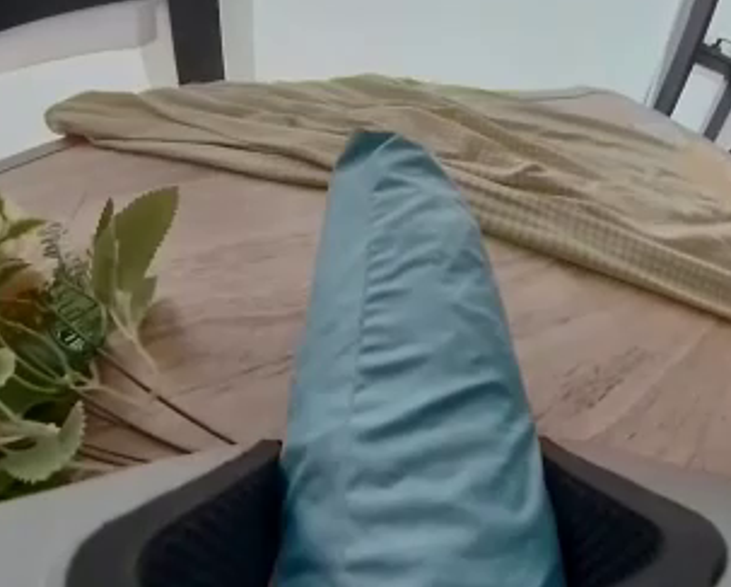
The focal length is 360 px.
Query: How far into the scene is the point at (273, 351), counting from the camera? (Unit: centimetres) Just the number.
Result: 14.9
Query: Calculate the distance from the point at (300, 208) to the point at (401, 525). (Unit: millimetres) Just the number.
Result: 180
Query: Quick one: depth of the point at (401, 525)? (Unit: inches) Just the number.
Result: 3.0
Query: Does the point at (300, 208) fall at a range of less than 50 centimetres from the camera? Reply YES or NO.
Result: YES.
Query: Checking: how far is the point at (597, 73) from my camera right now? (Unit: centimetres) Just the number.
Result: 94.6
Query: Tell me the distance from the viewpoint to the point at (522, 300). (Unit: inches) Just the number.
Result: 6.8
